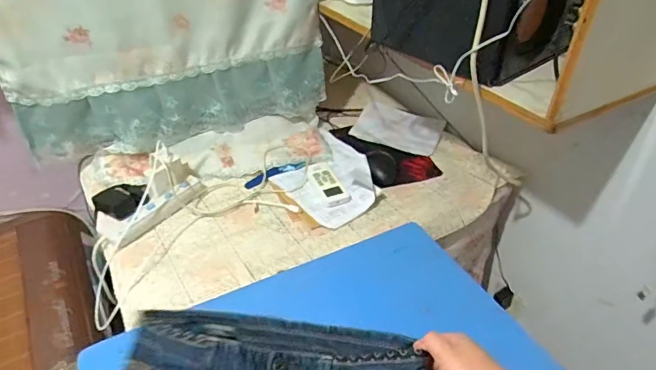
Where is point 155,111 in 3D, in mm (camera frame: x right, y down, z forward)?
(-368, -158, 1009)

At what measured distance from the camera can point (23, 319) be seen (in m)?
1.14

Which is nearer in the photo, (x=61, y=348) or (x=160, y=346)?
(x=160, y=346)

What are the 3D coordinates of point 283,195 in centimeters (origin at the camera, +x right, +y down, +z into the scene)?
(-9.5, 2.1, 99.2)

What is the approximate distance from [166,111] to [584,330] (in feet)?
3.45

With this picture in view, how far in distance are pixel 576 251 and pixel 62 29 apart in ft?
3.75

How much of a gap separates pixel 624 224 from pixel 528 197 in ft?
0.71

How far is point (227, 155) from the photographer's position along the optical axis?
1.05 m

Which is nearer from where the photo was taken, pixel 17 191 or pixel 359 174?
pixel 359 174

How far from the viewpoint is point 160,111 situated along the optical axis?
101.5 centimetres

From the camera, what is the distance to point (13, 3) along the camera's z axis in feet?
2.71

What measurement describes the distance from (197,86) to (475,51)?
61.9 cm

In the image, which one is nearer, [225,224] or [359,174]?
[225,224]

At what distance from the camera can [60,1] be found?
86.0 cm

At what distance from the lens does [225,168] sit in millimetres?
1040

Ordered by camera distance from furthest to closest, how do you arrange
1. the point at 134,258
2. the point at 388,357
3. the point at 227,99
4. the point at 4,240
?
the point at 4,240, the point at 227,99, the point at 134,258, the point at 388,357

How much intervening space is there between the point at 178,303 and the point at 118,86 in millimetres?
481

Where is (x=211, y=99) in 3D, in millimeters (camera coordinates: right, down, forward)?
(-263, -193, 1064)

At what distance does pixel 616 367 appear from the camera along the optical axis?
1017 millimetres

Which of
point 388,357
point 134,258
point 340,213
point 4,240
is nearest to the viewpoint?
point 388,357

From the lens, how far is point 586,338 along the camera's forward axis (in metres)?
1.07

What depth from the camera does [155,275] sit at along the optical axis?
32.09 inches

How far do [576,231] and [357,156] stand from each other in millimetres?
502
